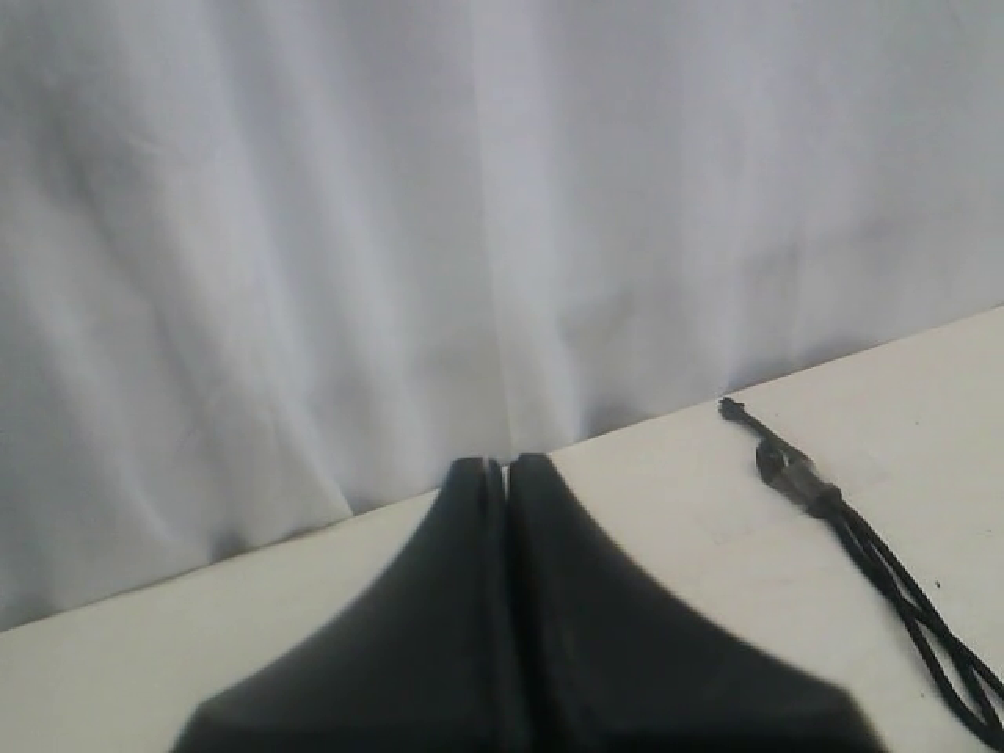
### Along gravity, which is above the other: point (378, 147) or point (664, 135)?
point (378, 147)

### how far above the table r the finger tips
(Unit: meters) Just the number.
0.341

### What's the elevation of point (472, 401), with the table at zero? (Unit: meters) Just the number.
0.071

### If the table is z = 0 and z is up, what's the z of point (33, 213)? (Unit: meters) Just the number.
0.301

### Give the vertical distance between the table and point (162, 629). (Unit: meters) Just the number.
0.000

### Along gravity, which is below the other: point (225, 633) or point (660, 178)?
point (225, 633)

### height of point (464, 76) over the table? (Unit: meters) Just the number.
0.313

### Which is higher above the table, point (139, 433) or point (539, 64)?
point (539, 64)

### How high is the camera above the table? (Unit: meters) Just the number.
0.433

